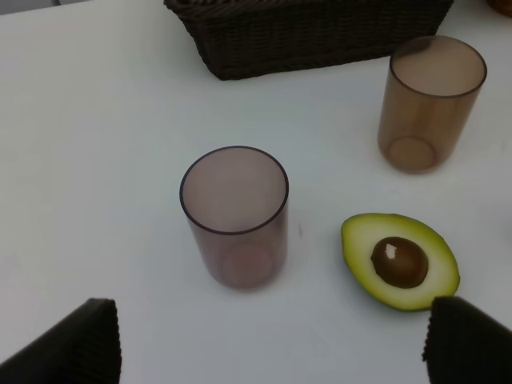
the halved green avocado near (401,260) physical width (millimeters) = 76
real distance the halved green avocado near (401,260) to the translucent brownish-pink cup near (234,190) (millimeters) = 132
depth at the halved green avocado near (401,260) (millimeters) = 340
